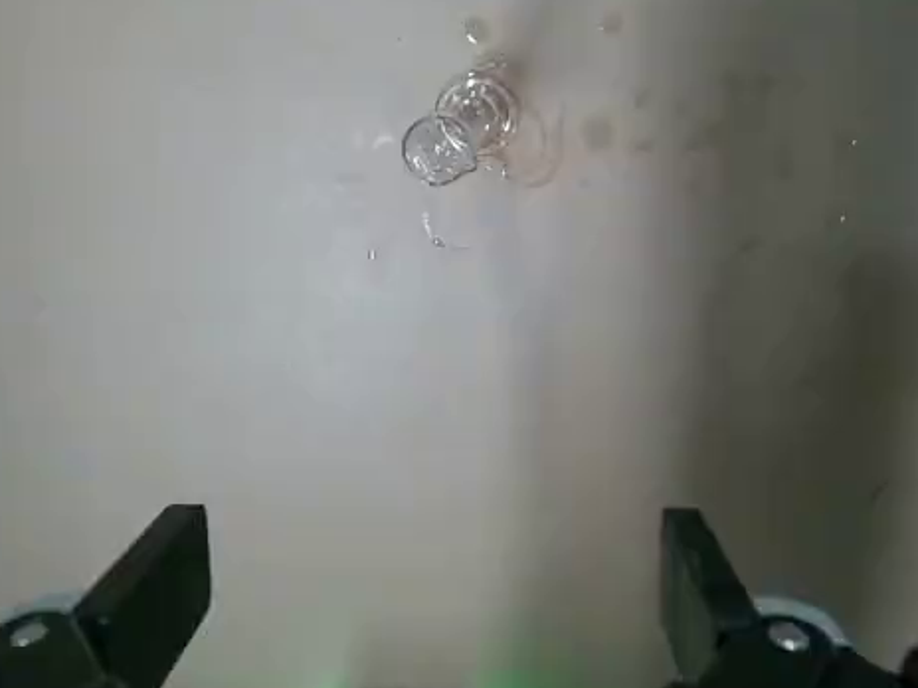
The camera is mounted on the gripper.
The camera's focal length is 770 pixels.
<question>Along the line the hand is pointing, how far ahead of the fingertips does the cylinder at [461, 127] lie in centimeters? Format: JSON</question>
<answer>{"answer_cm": 42.0}</answer>
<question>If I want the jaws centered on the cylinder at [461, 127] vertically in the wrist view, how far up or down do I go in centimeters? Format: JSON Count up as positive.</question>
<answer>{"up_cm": 10.2}</answer>
